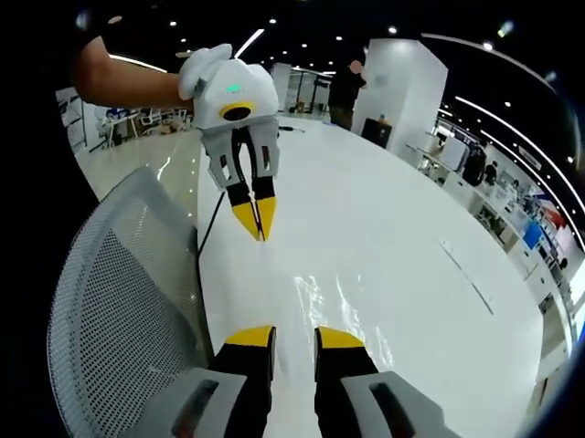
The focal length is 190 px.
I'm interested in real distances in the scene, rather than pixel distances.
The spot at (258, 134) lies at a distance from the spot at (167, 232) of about 214 mm.
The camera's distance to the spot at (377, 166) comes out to 813 mm.
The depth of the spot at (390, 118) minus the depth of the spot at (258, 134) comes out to 1800 mm.
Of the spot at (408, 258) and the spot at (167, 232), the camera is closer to the spot at (167, 232).
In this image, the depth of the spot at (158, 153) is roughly 2532 mm.
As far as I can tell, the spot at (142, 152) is 2555 mm from the camera.
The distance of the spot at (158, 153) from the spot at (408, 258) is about 3653 mm.
